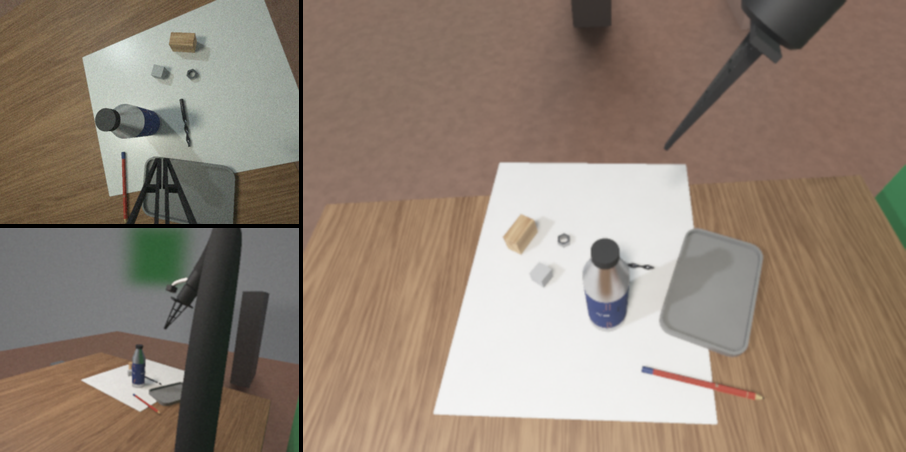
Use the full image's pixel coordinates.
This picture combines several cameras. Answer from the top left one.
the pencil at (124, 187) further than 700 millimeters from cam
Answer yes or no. no
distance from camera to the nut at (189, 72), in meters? 0.372 meters
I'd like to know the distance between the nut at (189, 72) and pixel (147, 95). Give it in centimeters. 10.1 centimeters
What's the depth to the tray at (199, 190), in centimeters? 35.0 centimeters
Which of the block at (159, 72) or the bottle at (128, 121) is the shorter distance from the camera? the bottle
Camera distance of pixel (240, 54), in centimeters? 34.8 centimeters
